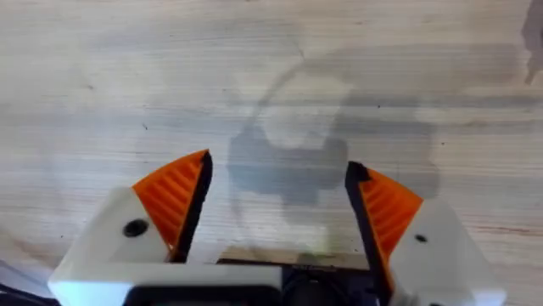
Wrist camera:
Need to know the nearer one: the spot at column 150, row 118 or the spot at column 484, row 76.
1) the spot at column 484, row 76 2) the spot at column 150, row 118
1
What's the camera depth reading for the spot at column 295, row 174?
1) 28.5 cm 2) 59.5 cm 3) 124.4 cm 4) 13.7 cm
1
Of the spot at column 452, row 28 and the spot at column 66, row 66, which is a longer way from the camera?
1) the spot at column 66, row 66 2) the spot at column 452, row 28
1
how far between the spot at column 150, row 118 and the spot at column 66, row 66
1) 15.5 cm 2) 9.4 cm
2
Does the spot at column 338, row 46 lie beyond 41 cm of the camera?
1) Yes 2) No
2
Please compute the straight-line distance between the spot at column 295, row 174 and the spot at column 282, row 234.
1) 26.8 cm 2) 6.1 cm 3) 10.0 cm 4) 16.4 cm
2
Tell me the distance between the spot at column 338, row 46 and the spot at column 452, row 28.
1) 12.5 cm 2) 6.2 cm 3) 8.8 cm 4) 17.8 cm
3
